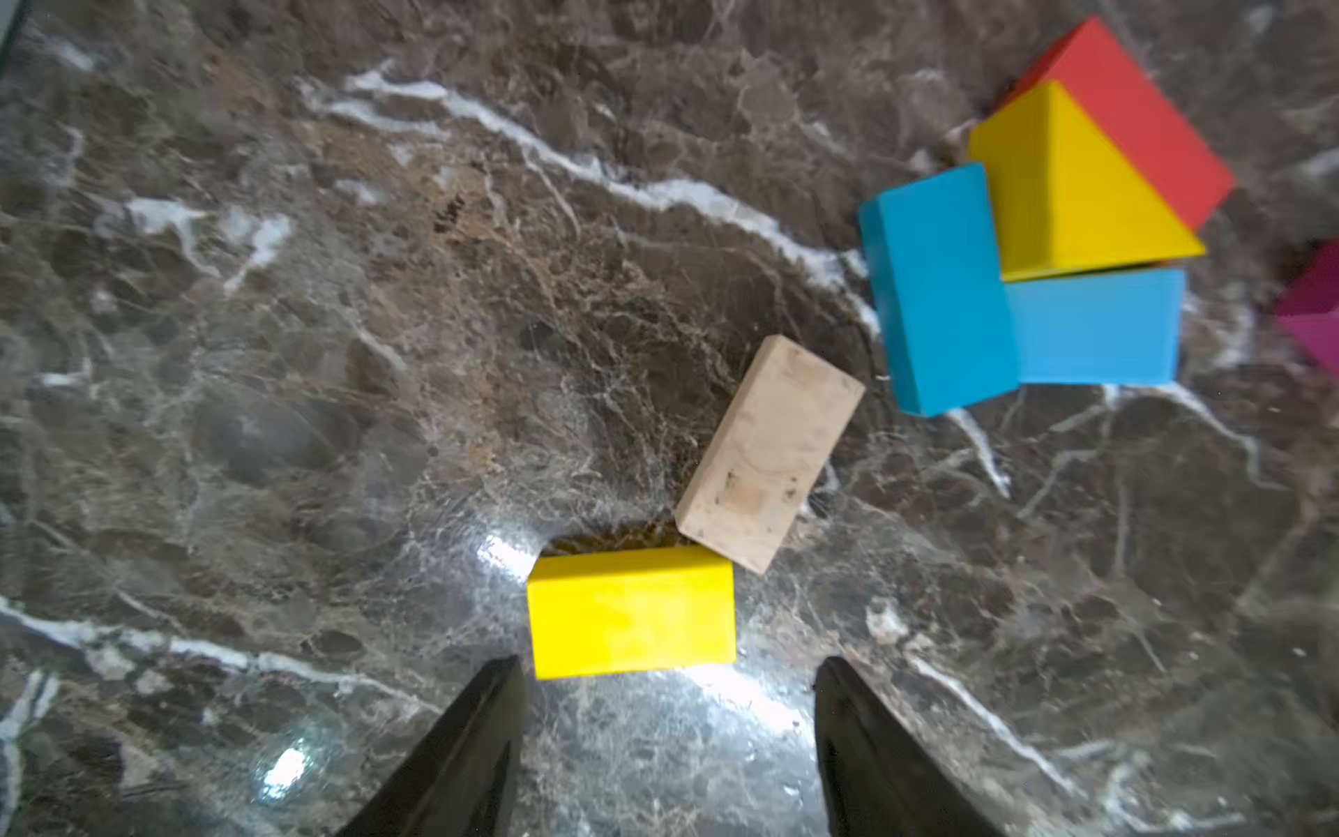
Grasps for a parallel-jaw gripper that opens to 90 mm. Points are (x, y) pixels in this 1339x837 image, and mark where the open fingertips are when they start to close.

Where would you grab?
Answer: [[922, 150], [1094, 407]]

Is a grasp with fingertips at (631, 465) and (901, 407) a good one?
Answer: No

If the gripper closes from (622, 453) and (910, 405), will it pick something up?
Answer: No

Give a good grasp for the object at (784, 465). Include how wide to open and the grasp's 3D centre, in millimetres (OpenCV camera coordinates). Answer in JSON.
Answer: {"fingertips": [[603, 470], [758, 690]], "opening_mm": 86, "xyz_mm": [6, 49, 148]}

